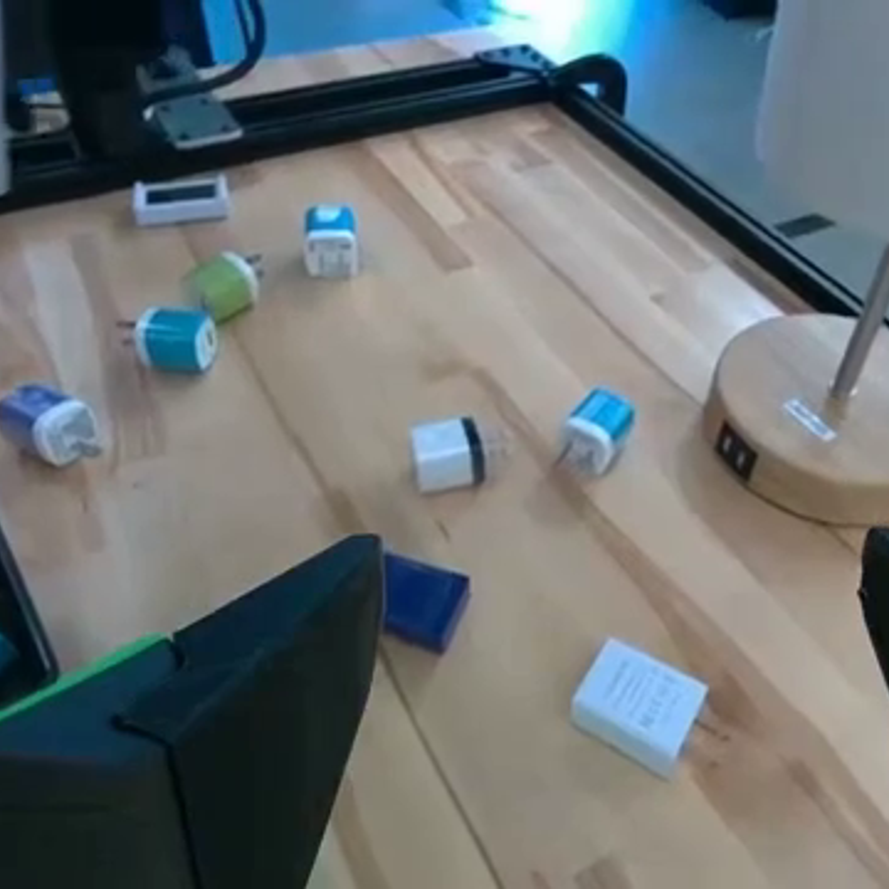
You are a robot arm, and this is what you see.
Moving from the dark blue block at (x=425, y=591) to the white block at (x=638, y=700), does the horizontal pixel coordinate increase?
Yes.
If this photo were flipped vertically, would the dark blue block at (x=425, y=591) appear on the left or right side of the gripper?
Left.
